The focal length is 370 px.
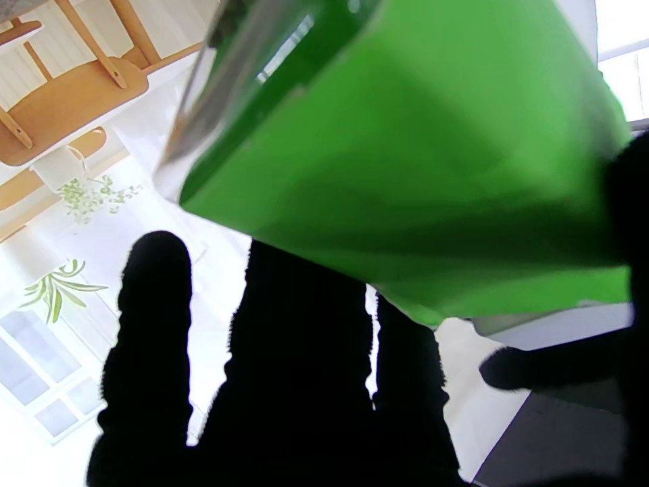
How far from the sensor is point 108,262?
0.42 m

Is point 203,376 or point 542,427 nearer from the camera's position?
point 203,376

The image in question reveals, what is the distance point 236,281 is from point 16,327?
24.1cm

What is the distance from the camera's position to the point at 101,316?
1.396ft

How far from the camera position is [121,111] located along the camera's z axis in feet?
1.37

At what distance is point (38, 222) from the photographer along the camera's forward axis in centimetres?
40.1

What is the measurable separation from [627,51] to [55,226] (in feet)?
5.90

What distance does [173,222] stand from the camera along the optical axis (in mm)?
442

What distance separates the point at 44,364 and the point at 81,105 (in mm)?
292

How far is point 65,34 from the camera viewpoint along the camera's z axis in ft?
1.31

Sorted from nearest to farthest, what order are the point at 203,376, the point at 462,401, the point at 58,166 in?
1. the point at 58,166
2. the point at 203,376
3. the point at 462,401

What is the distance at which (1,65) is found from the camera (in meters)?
0.38

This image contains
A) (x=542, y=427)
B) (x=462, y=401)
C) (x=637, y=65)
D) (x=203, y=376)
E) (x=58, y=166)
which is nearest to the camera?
(x=58, y=166)

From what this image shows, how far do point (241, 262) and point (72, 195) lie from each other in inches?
7.86

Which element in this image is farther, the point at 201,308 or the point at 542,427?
the point at 542,427

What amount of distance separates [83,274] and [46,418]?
0.559 ft

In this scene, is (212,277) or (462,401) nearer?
(212,277)

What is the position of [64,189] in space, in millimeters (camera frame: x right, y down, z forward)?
(-286, -60, 405)

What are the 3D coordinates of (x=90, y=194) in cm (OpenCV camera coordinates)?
(-26.2, -5.5, 41.3)

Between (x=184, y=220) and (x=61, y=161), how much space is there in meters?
0.14

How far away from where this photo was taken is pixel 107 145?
41.6 cm

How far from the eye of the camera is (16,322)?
0.40 m

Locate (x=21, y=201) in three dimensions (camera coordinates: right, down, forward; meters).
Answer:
(-0.326, -0.045, 0.395)
